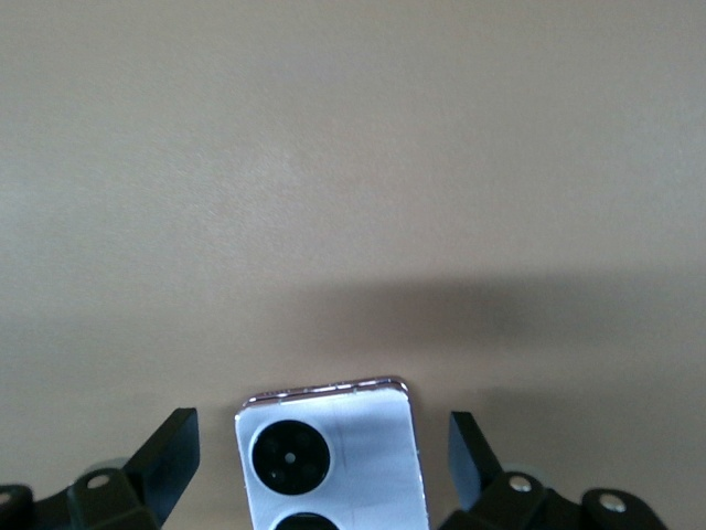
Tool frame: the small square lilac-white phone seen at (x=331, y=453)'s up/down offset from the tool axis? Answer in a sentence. To bring the jaws onto the small square lilac-white phone seen at (x=331, y=453) vertically in the wrist view, the gripper should travel 0.7 inches down.
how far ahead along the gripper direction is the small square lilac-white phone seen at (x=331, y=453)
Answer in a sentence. In the pointing direction, the distance still to close between the jaws and the small square lilac-white phone seen at (x=331, y=453) is 0.4 inches.
